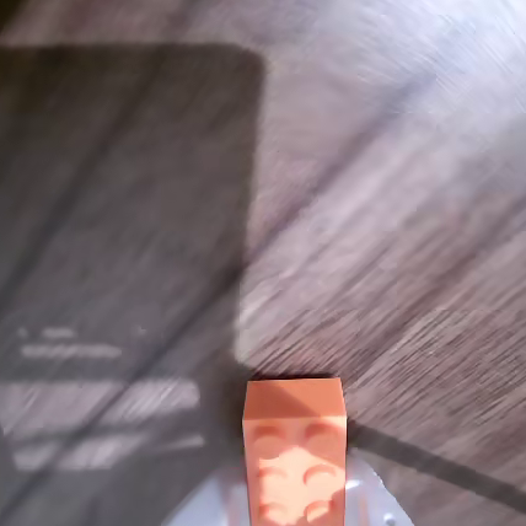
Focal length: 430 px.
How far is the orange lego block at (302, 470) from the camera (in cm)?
8.4
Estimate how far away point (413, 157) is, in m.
0.078
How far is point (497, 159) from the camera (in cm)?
7.7
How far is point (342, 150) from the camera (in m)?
0.078
